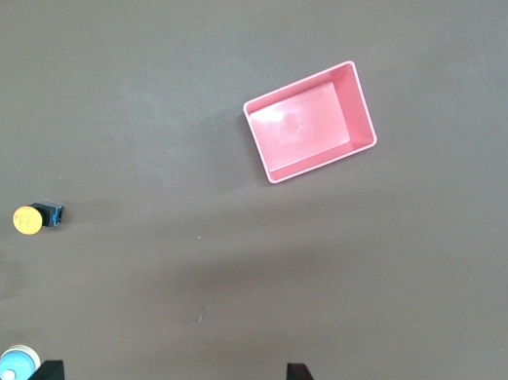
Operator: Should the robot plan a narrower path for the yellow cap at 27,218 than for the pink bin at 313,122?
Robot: Yes
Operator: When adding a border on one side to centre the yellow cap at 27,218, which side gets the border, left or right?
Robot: Left
